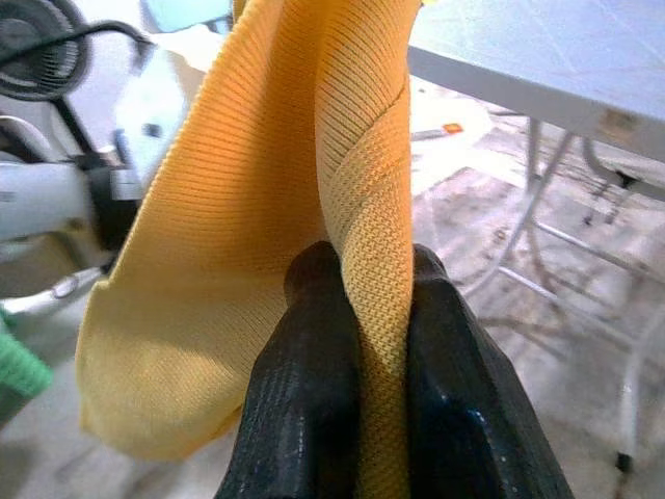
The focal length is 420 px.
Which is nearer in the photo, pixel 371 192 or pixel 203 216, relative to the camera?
pixel 371 192

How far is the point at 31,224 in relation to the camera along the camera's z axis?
0.626 ft

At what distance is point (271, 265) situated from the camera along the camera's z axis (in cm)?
10.0

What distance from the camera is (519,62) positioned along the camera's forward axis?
50.8 centimetres

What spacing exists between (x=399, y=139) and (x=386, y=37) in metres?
0.01

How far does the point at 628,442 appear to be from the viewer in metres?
0.80

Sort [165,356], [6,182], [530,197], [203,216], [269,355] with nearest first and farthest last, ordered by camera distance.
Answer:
[269,355] → [203,216] → [165,356] → [6,182] → [530,197]

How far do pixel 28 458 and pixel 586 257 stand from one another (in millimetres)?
1440

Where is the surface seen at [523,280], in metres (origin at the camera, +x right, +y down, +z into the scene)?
(0.462, 0.083, 1.018)

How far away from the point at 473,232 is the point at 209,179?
1.23 meters

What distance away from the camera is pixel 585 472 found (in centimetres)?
80.8

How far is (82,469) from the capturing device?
91.4 centimetres

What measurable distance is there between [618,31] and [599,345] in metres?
0.68

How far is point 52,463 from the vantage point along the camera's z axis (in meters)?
0.93

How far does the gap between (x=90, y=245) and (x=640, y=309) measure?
3.834 ft

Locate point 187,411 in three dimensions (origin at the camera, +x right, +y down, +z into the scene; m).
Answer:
(-0.042, 0.047, 0.120)

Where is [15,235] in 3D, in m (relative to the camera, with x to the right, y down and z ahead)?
(-0.144, -0.005, 0.189)

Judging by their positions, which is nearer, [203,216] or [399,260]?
[399,260]

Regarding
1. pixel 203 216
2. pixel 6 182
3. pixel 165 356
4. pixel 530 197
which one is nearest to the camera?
pixel 203 216

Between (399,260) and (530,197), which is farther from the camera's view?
(530,197)

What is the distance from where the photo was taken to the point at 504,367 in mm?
57

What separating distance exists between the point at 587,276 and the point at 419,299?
47.34 inches

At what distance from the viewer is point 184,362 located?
0.12 m
